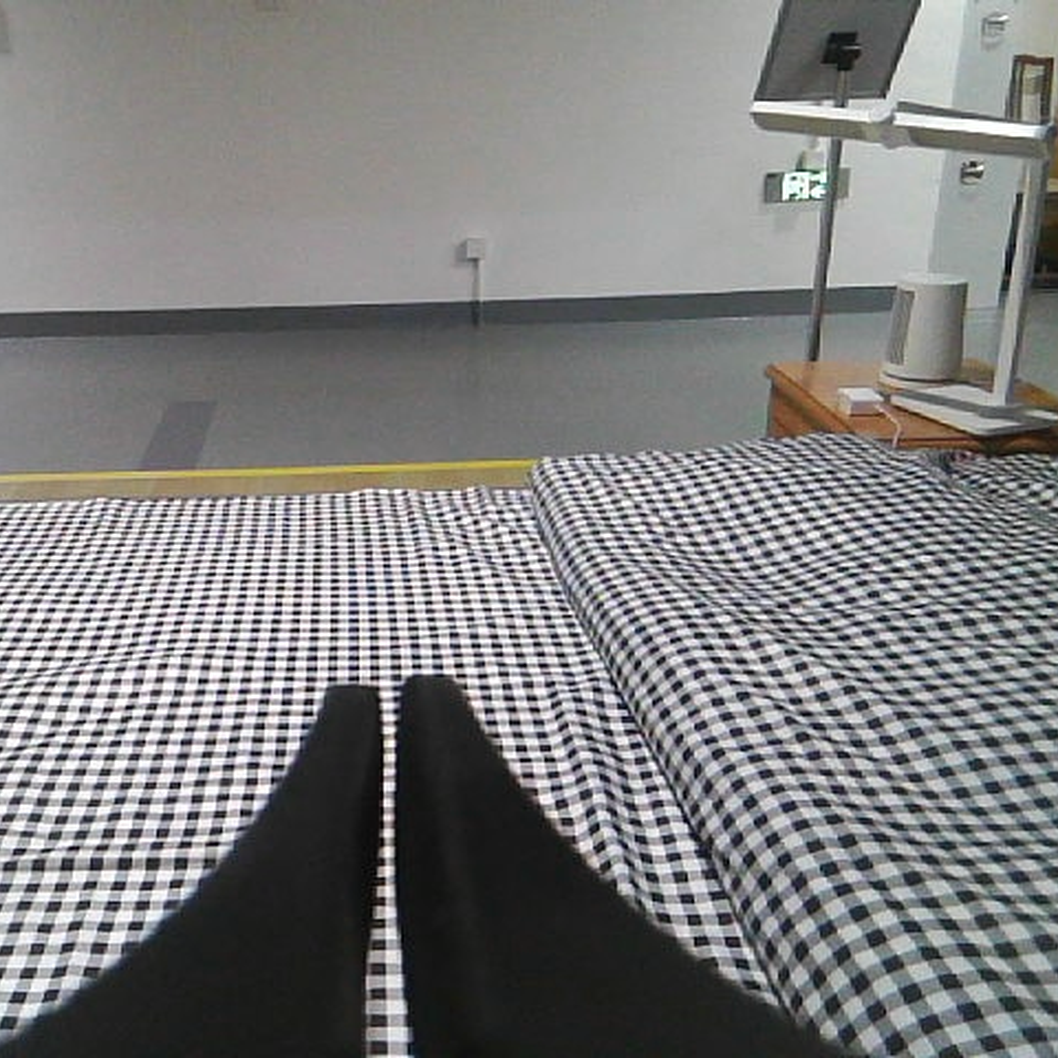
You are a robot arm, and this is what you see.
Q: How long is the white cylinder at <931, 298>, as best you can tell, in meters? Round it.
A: 0.2 m.
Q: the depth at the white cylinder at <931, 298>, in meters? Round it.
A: 1.8 m.
